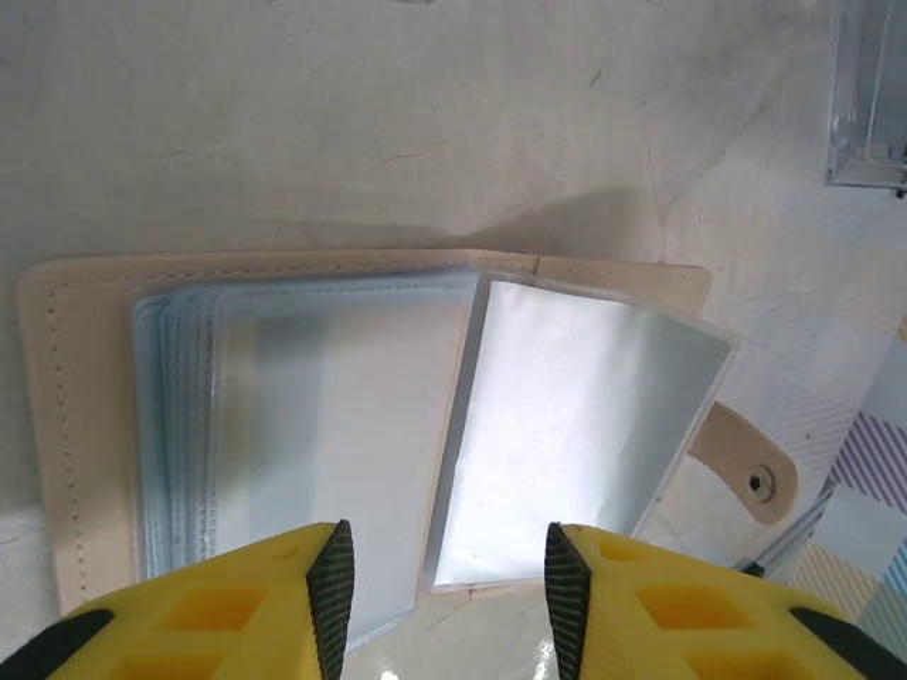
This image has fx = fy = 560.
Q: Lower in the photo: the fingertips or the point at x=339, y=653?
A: The point at x=339, y=653
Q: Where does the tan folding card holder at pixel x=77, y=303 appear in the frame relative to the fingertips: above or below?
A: Above
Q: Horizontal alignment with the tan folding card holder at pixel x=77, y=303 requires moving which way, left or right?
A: Left
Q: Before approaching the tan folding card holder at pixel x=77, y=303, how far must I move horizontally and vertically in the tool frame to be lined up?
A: Left 0.056m; up 0.041m
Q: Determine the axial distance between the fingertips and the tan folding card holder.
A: 0.010m
